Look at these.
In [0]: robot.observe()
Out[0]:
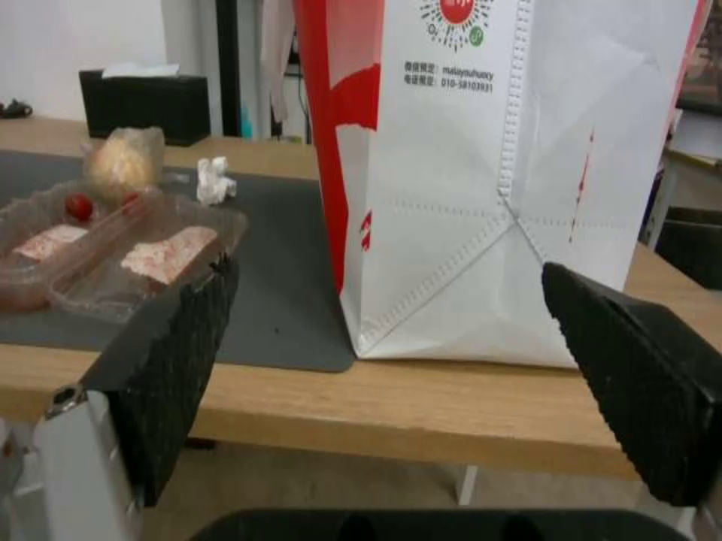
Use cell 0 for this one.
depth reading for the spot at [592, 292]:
9.9 centimeters
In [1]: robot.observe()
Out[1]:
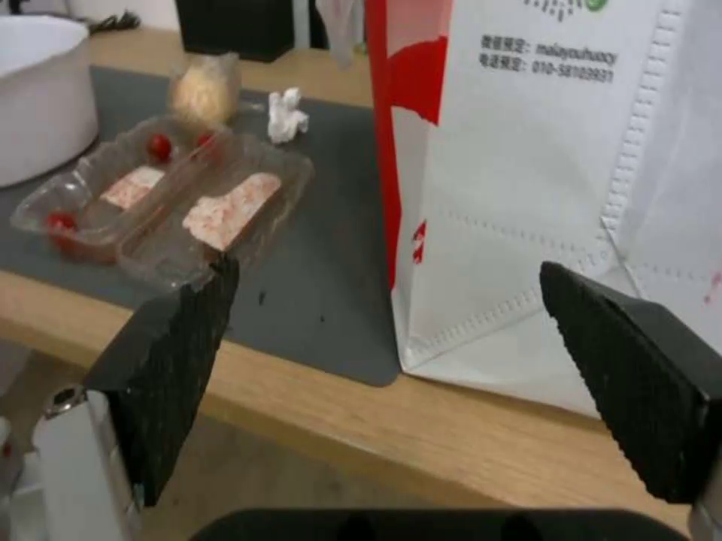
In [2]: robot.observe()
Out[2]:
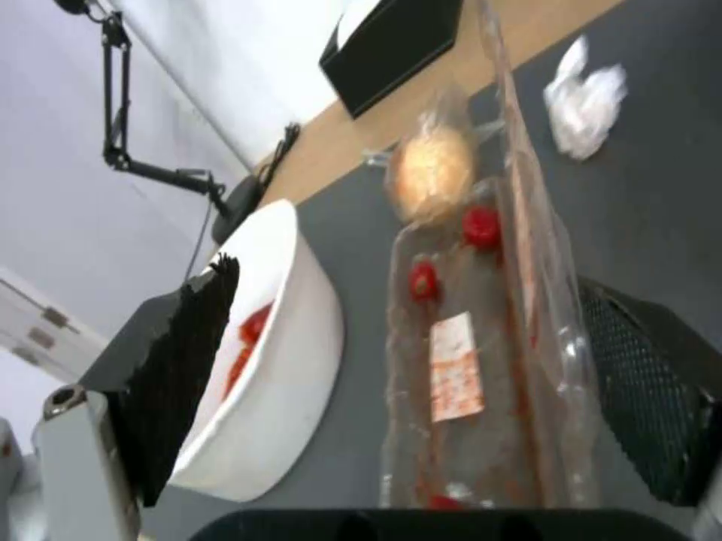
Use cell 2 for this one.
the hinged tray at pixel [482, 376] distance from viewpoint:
24.4 centimeters
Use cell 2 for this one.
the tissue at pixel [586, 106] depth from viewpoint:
26.5 centimeters
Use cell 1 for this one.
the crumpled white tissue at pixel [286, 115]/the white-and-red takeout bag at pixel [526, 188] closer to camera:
the white-and-red takeout bag
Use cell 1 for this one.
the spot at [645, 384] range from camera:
8.0 centimeters
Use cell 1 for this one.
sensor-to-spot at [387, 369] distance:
26.3 centimeters
